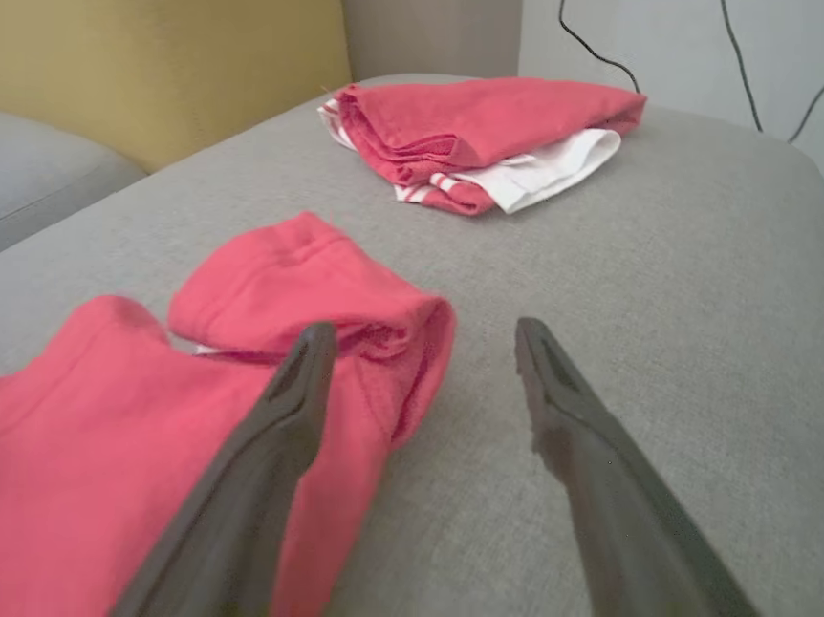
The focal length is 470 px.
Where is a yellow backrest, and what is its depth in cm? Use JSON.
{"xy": [142, 37], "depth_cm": 46.0}
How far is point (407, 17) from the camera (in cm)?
63.3
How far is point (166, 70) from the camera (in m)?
0.481
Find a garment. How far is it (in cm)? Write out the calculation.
Pixel: (479, 142)
Endpoints: (358, 152), (619, 140)
Apparent size = √((619 - 358)² + (152 - 140)²) = 261 px
Real size ≈ 18.6 cm
Distance = focal length × real size / apparent size = 470 × 18.6 / 261 = 33.5 cm
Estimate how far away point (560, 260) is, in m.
0.257
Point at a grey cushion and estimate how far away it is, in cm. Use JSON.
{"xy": [674, 265], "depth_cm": 25.9}
